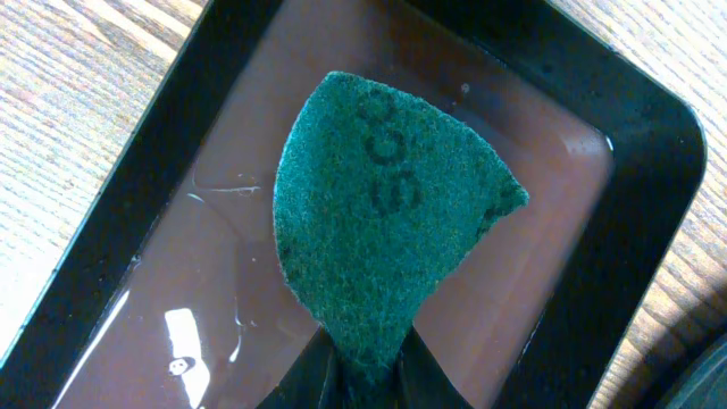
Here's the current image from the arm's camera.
How far away from the viewer does the spot at pixel (61, 80) sit, in cm? Round it.
around 14 centimetres
How far away from the viewer does the spot at pixel (248, 343) sit, in cm? Round it.
around 16 centimetres
How far away from the viewer does the spot at pixel (695, 213) sit, in cm? Round it.
around 20 centimetres
